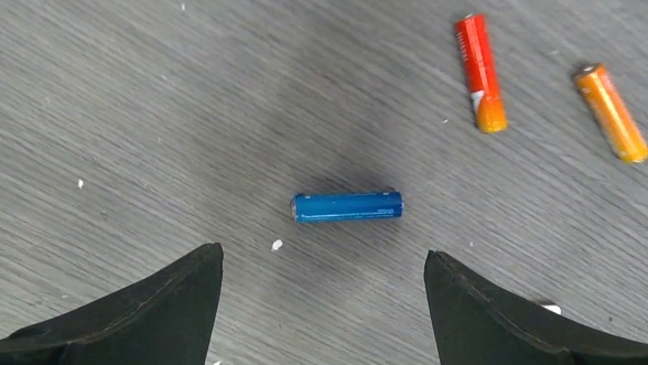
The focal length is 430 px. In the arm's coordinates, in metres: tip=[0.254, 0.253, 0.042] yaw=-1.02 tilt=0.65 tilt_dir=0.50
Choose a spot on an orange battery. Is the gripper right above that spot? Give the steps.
Orange battery: at (594, 82)
Going straight down, the gripper lands at: (320, 232)
Offset right in the image ≈ 0.102 m
Offset up in the image ≈ 0.061 m
Image right, in the arm's axes = (cos(yaw), sin(yaw)) = (cos(-1.02), sin(-1.02)) = (0.523, -0.852)
Image up, in the arm's axes = (-sin(yaw), cos(yaw)) = (0.852, 0.523)
Move = offset right × image right + offset up × image up = 0.102 × (0.523, -0.852) + 0.061 × (0.852, 0.523) = (0.105, -0.055) m
Goal = tip + move = (0.254, 0.253) + (0.105, -0.055) = (0.359, 0.198) m
Distance to move = √(0.105² + (-0.055)²) = 0.119 m
Lined up (within 0.02 m)? 0.119 ≥ 0.02, so no
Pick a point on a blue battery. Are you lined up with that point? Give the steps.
Blue battery: at (310, 208)
Going straight down, the gripper lands at: (320, 232)
Offset right in the image ≈ -0.004 m
Offset up in the image ≈ 0.013 m
Image right, in the arm's axes = (cos(yaw), sin(yaw)) = (cos(-1.02), sin(-1.02)) = (0.523, -0.852)
Image up, in the arm's axes = (-sin(yaw), cos(yaw)) = (0.852, 0.523)
Move = offset right × image right + offset up × image up = -0.004 × (0.523, -0.852) + 0.013 × (0.852, 0.523) = (0.009, 0.010) m
Goal = tip + move = (0.254, 0.253) + (0.009, 0.010) = (0.263, 0.263) m
Distance to move = √(0.009² + 0.010²) = 0.013 m
Lined up (within 0.02 m)? 0.013 < 0.02, so yes
